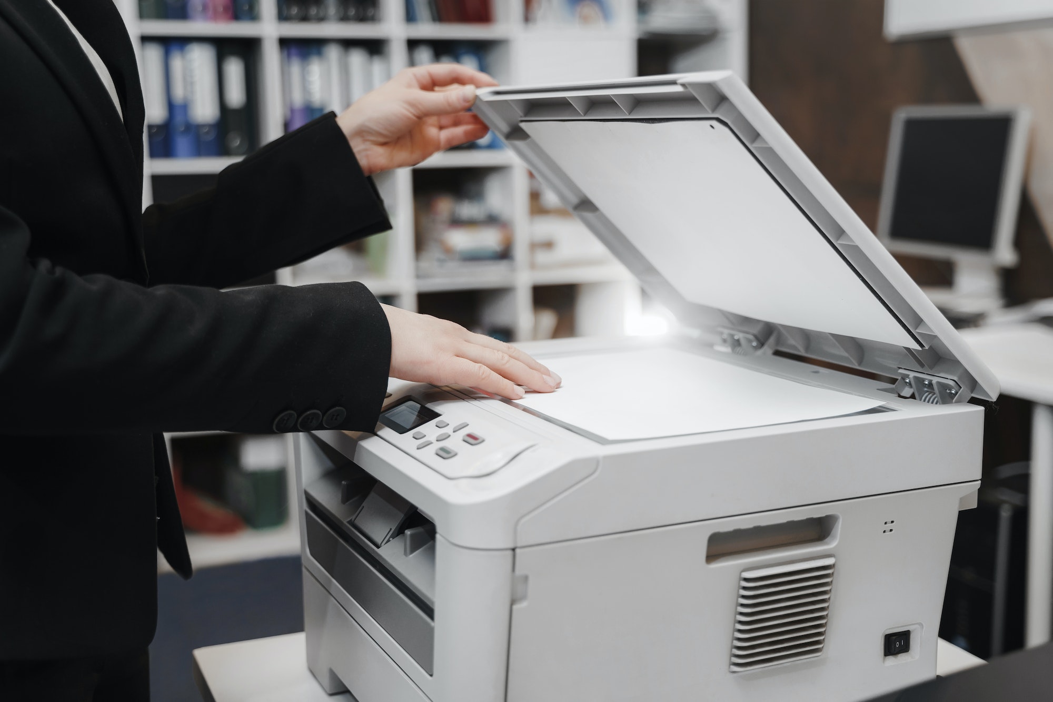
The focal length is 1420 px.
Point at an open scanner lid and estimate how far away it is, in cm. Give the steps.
Pixel: (732, 227)
Edges: (496, 88), (993, 395)
Span in pixels = √((993 − 496)² + (395 − 88)²) = 584 px
True span ≈ 43.5 cm
Depth = focal length × true span / span in pixels = 1420 × 43.5 / 584 = 105.8 cm
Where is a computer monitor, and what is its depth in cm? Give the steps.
Pixel: (955, 194)
Edges: (951, 106), (963, 310)
Span in pixels = √((963 − 951)² + (310 − 106)²) = 204 px
True span ≈ 37.9 cm
Depth = focal length × true span / span in pixels = 1420 × 37.9 / 204 = 263.8 cm
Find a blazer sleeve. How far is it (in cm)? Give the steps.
Pixel: (266, 212)
Edges: (146, 260), (361, 172)
Span in pixels = √((361 − 146)² + (260 − 172)²) = 232 px
True span ≈ 20.9 cm
Depth = focal length × true span / span in pixels = 1420 × 20.9 / 232 = 127.9 cm
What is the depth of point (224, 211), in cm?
127.2
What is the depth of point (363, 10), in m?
2.80
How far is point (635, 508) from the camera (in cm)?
93.6
